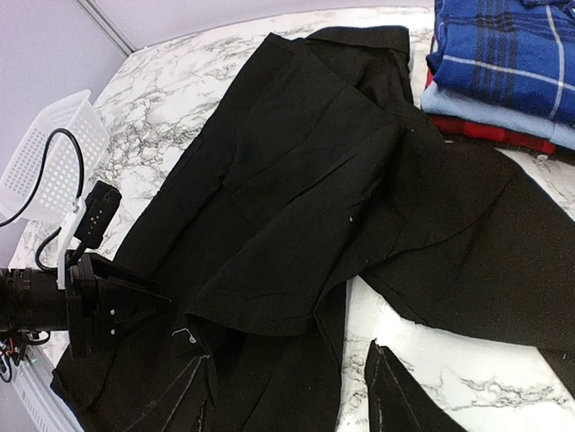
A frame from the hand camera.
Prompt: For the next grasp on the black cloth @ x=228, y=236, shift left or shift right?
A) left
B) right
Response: A) left

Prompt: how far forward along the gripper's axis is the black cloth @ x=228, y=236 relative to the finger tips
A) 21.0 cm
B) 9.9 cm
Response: A) 21.0 cm

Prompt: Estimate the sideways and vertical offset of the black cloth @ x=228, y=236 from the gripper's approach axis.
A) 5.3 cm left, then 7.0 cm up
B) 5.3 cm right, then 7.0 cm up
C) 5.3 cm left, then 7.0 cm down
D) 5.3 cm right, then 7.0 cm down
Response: C) 5.3 cm left, then 7.0 cm down

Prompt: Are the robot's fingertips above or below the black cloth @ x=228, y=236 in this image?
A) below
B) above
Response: A) below

